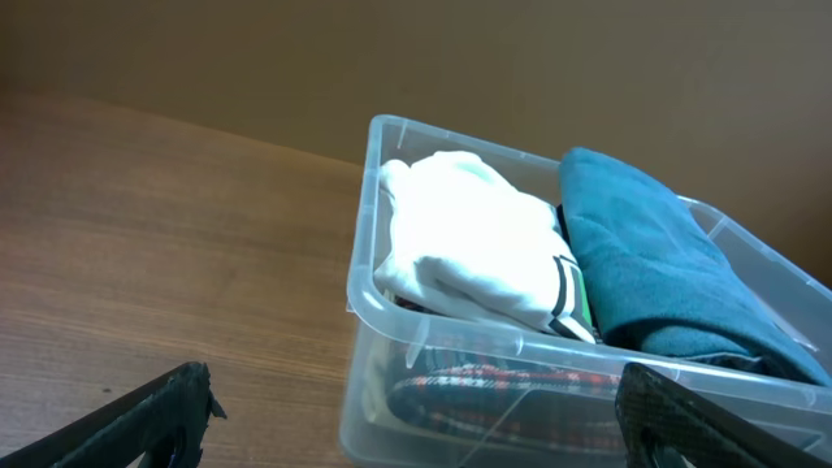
- the blue cloth near 677,310 left/right of gripper: right
- sensor-to-container near 784,404 distance (millimeters): 200
- the blue cloth near 677,310 ahead of fingertips along the gripper's pointing direction (millimeters): 144
- the container near 784,404 side relative to gripper (left/right): right
- up/down move to align with the container near 784,404 (tool frame) (millimeters; count down as positive): 89
